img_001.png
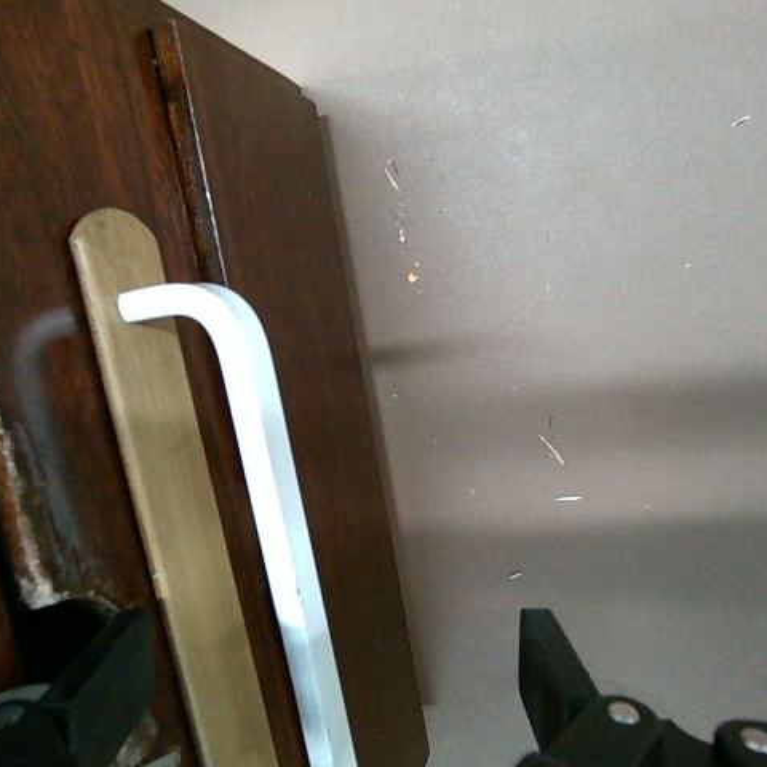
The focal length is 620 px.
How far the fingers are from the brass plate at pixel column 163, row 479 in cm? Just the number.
5.9

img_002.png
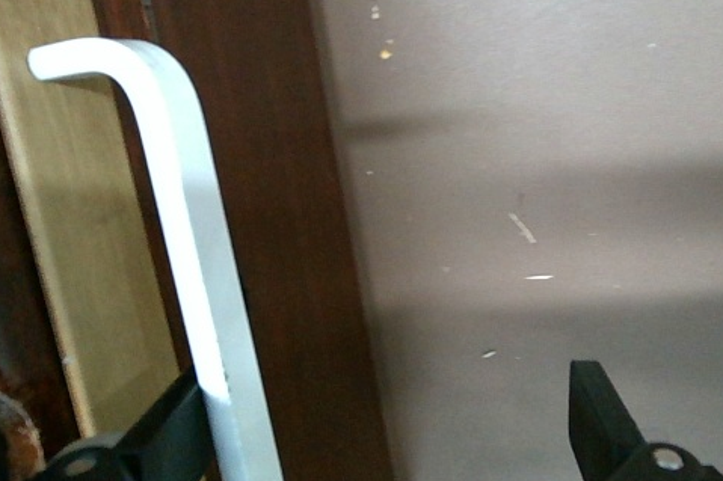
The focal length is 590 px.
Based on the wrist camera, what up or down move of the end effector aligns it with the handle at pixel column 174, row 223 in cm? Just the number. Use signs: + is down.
-5.0

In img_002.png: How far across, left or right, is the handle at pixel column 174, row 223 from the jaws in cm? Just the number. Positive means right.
-4.6

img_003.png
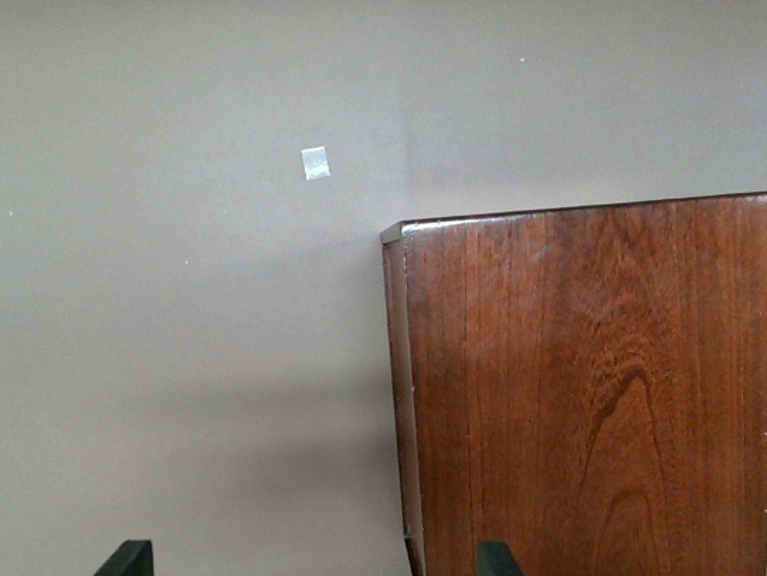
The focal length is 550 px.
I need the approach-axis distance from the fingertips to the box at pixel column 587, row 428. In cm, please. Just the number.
22.1

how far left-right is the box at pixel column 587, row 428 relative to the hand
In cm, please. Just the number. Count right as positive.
17.7

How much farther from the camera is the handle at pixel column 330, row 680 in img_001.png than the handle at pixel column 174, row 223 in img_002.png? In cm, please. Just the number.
3.6

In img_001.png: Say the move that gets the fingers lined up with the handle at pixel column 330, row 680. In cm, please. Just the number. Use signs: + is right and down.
-0.2, 1.3

